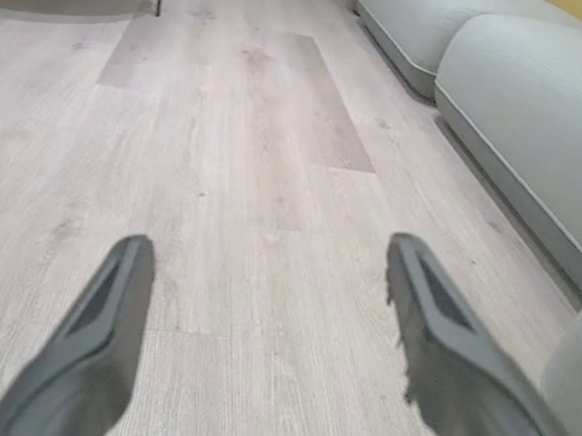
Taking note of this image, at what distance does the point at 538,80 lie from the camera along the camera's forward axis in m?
1.299

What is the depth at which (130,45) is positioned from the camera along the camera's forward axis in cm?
186.5

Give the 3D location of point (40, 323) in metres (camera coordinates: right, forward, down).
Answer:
(-0.348, 0.816, 0.145)

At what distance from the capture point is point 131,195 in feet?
3.692

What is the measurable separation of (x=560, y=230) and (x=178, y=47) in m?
1.350

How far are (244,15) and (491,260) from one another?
171.8 centimetres

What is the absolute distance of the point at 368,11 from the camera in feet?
8.337

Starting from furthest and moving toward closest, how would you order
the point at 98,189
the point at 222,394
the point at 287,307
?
1. the point at 98,189
2. the point at 287,307
3. the point at 222,394

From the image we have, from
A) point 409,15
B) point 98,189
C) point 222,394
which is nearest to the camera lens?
point 222,394

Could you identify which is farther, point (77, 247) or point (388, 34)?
point (388, 34)

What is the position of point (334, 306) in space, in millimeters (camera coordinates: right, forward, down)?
(70, 972, 143)

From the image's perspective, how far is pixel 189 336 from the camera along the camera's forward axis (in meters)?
0.853

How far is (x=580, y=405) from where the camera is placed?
65.7 centimetres

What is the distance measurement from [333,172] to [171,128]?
40.3 cm

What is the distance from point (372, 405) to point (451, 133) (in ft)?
3.678

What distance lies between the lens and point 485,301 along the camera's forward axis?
1.063 metres

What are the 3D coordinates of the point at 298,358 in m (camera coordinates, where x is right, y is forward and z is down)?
(0.009, 0.859, 0.201)

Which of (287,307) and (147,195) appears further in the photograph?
(147,195)

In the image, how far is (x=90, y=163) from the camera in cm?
119.6

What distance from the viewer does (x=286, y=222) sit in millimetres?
1161

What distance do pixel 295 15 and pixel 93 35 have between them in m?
1.096

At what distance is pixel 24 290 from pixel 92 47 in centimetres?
113.2

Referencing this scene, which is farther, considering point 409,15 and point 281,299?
point 409,15
